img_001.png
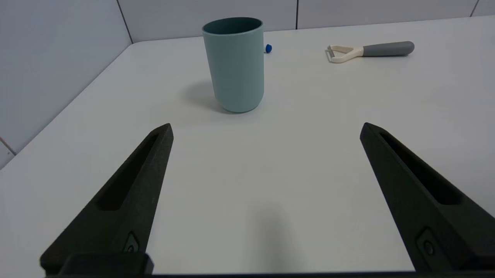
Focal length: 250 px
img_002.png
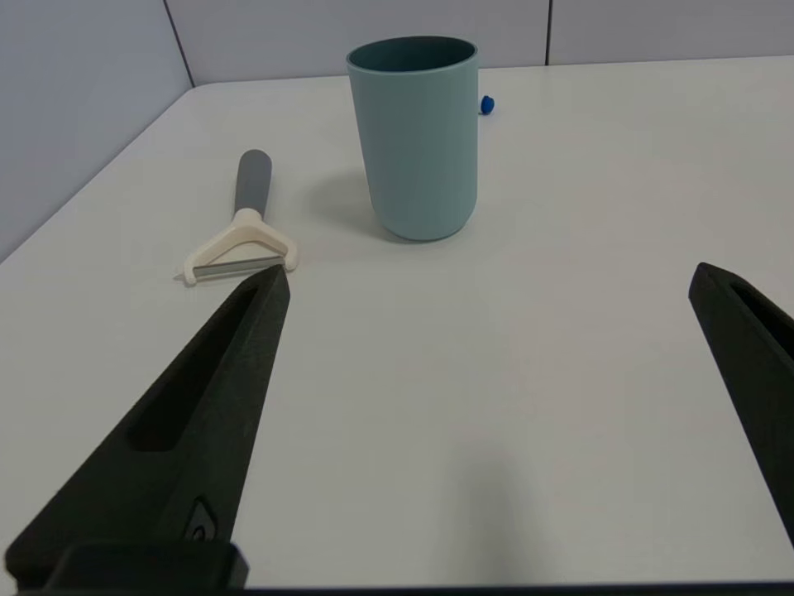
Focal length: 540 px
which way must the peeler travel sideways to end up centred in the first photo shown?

Left

